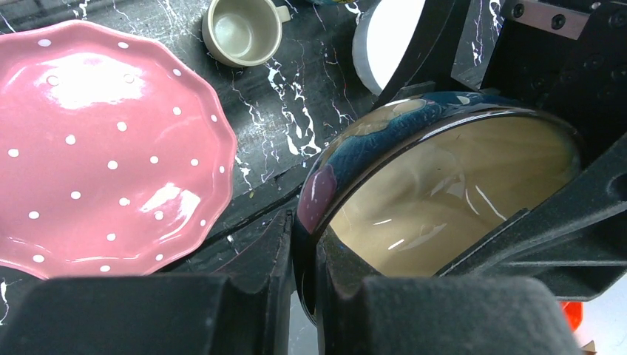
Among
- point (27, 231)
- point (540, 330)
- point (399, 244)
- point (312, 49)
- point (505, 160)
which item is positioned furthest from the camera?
point (312, 49)

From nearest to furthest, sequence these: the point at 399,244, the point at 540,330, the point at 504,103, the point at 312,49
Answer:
the point at 540,330, the point at 504,103, the point at 399,244, the point at 312,49

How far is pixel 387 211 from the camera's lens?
0.17 metres

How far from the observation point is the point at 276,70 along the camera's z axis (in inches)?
13.95

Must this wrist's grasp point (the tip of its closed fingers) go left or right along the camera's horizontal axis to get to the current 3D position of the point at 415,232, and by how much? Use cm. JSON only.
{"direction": "right", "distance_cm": 6.0}

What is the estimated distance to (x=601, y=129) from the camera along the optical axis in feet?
0.39

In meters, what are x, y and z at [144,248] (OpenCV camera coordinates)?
(-0.140, 0.058, 0.273)

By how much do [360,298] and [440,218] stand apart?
0.15 meters

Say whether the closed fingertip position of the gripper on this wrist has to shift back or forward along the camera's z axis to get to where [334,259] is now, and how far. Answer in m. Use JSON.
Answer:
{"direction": "back", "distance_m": 0.061}

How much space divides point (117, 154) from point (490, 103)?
261 millimetres

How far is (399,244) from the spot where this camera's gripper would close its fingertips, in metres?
0.06

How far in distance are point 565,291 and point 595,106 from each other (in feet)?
0.25

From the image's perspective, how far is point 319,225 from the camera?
3.97 inches

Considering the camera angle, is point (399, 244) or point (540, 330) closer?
point (540, 330)

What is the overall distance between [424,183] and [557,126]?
0.229 ft

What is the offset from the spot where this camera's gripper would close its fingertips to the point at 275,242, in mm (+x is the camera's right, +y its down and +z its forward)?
(-8, 2, -47)

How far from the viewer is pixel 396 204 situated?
0.561ft

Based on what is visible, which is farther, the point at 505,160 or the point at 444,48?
the point at 444,48

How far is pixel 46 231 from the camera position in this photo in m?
0.24

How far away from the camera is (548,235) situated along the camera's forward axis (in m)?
0.11

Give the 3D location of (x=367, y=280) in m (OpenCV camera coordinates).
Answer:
(0.006, 0.011, 0.034)

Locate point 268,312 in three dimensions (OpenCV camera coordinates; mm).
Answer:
(-6, 20, 48)

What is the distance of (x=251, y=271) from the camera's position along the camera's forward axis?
0.258ft

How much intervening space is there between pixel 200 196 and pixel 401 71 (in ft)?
0.67

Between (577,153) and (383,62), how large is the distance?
25.7 centimetres

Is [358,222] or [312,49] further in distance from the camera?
[312,49]

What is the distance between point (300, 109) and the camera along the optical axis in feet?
1.24
